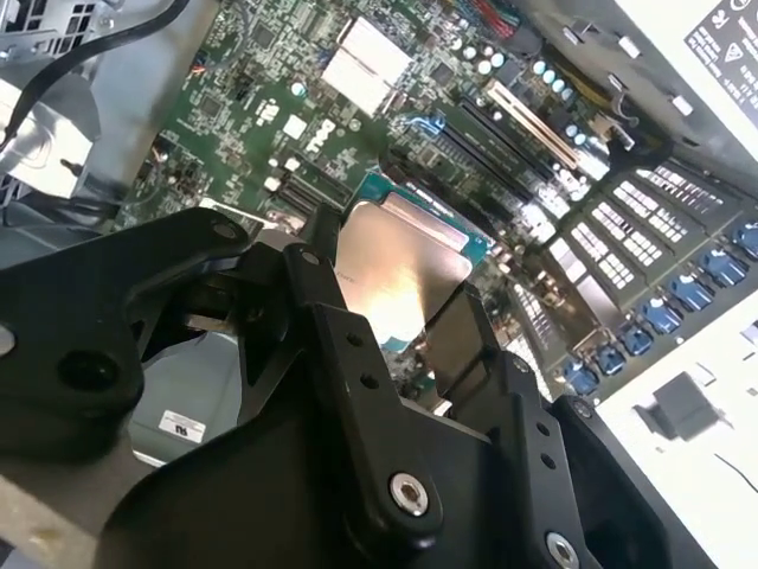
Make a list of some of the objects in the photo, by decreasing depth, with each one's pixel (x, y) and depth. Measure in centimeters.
1. green motherboard: [255, 112], 32.1 cm
2. blue plastic clip: [576, 373], 29.7 cm
3. black cable: [245, 24], 28.5 cm
4. blue plastic clip: [636, 340], 28.1 cm
5. blue plastic clip: [661, 317], 26.9 cm
6. blue plastic clip: [686, 288], 26.2 cm
7. blue plastic clip: [725, 269], 25.1 cm
8. black cable: [36, 89], 23.7 cm
9. black plastic part: [71, 376], 6.3 cm

